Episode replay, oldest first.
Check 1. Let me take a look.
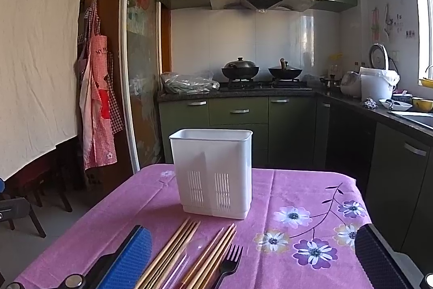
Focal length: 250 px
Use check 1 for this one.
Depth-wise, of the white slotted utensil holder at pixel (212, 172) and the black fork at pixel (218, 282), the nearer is the black fork.
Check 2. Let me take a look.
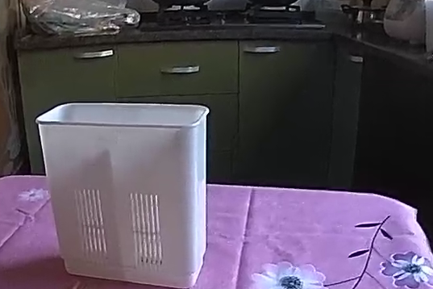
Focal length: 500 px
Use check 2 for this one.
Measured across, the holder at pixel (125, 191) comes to 14.3 centimeters.
